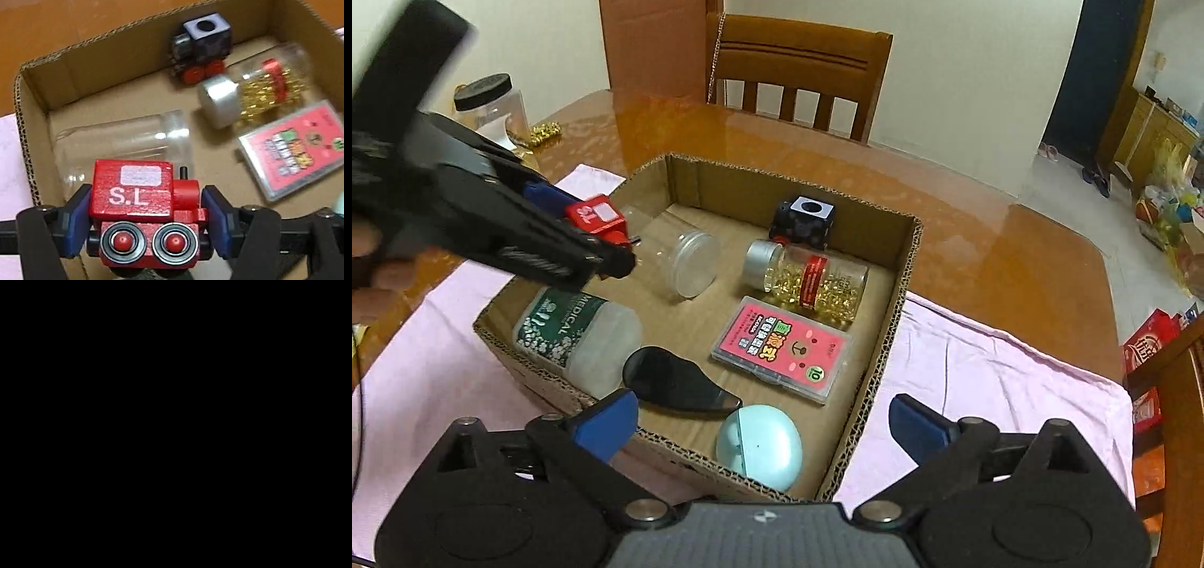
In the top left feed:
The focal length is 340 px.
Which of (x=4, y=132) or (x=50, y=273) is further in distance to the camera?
(x=4, y=132)

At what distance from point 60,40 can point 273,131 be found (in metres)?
0.252

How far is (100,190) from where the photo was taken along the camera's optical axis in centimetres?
13.5

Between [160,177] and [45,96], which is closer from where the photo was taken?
[160,177]

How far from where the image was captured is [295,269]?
213 mm

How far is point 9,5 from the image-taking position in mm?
401

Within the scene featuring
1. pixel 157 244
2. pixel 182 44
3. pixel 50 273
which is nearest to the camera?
pixel 50 273

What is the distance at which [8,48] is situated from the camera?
35.4cm

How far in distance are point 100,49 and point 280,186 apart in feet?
0.569

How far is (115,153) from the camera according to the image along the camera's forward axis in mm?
218

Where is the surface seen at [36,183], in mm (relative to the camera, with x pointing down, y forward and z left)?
(27, 192, 82)

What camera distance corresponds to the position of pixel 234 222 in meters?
0.111

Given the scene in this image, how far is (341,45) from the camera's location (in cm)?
24.1

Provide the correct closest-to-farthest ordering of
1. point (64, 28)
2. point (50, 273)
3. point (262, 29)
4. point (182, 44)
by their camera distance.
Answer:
point (50, 273) → point (182, 44) → point (262, 29) → point (64, 28)

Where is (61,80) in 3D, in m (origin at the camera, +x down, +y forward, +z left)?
(-0.048, 0.265, 0.091)

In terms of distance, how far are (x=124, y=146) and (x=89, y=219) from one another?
9.1 cm

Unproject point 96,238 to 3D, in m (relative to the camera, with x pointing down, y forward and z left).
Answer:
(0.040, 0.130, 0.030)

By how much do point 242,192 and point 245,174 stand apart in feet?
0.050

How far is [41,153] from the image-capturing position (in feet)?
0.754

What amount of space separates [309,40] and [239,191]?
151 millimetres

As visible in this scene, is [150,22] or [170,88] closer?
[150,22]

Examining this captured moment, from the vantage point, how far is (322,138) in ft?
0.802

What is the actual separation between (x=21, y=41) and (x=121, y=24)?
0.401 ft
